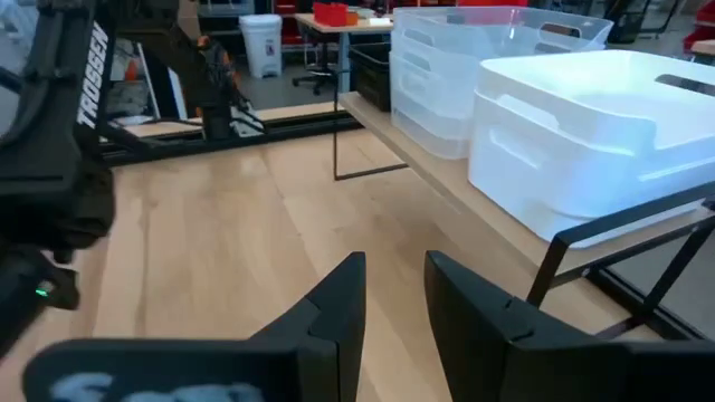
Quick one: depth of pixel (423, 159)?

Around 0.365 m

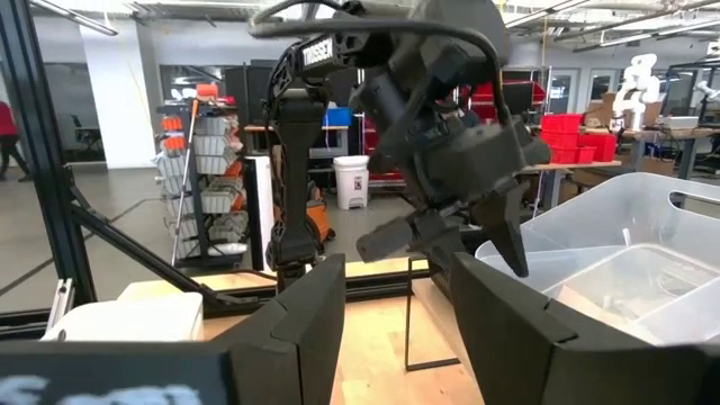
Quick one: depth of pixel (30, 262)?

Around 2.830 m

